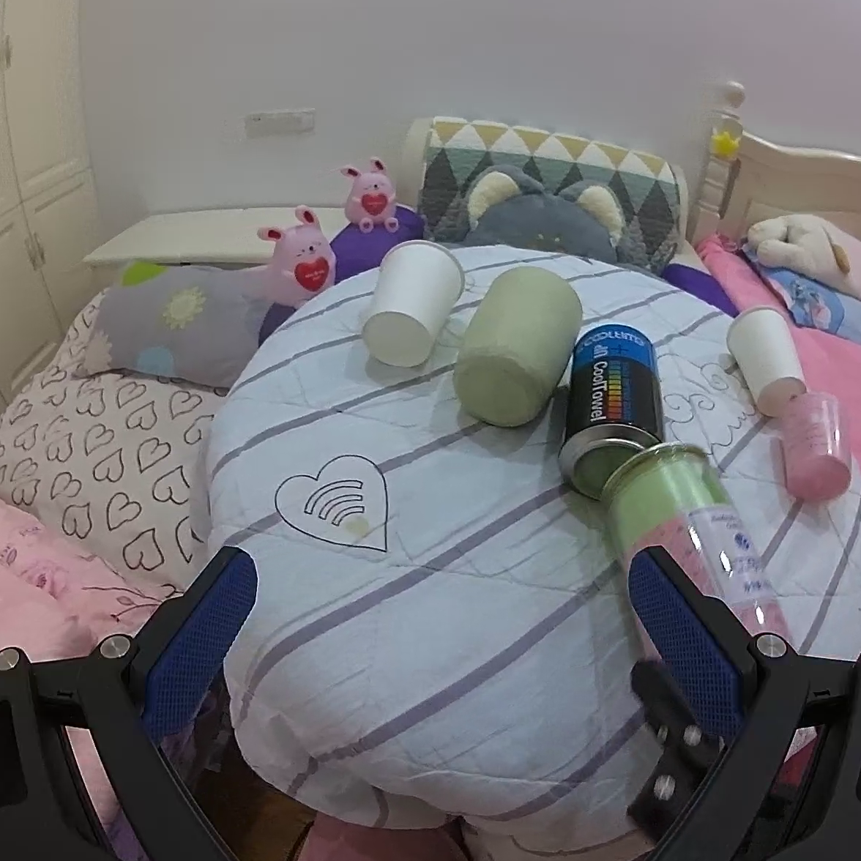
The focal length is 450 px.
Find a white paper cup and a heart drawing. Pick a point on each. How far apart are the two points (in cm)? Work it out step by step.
White paper cup: at (422, 280), depth ≈ 31.8 cm
Heart drawing: at (341, 505), depth ≈ 23.8 cm
Offset across the image ≈ 15.3 cm
Depth offset = 31.8 − 23.8 = 8.0 cm
Distance = √(offset across the image² + depth offset²) = √(15.3² + 8.0²) = 17.3 cm
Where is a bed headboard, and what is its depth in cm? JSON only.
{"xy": [761, 181], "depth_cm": 90.4}
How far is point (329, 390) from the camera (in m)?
0.304
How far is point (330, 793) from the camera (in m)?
0.174
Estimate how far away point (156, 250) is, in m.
1.087
